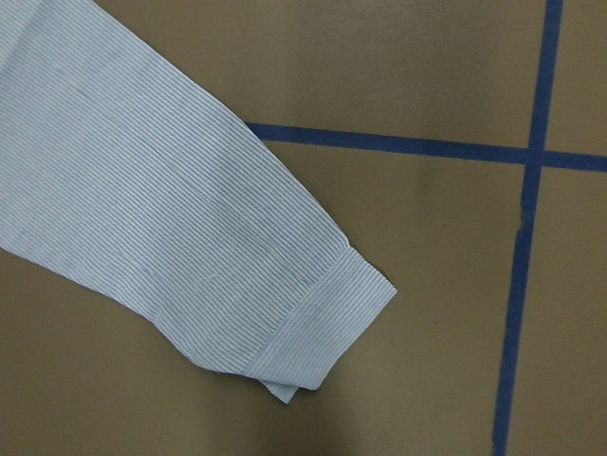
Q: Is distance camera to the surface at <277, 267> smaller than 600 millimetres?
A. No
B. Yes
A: B
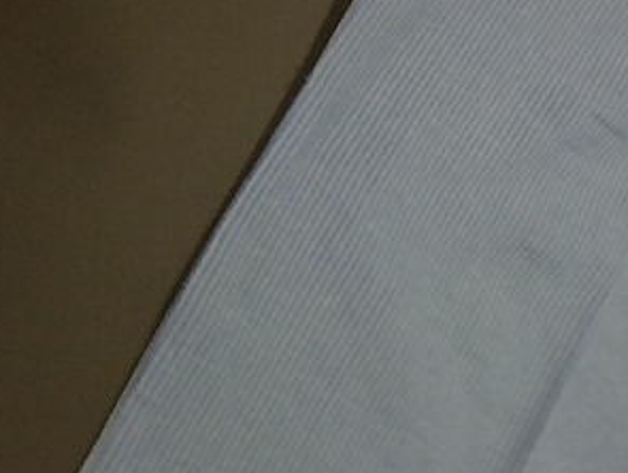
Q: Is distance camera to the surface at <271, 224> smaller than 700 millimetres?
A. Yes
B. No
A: A
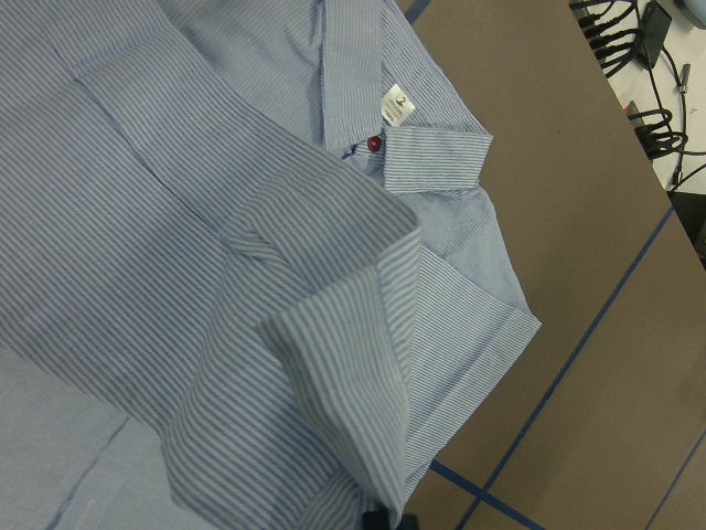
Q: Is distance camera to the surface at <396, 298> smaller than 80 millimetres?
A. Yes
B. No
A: B
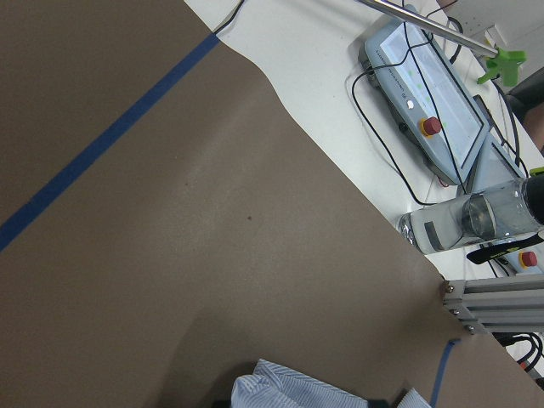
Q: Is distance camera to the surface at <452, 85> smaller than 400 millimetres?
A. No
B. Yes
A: A
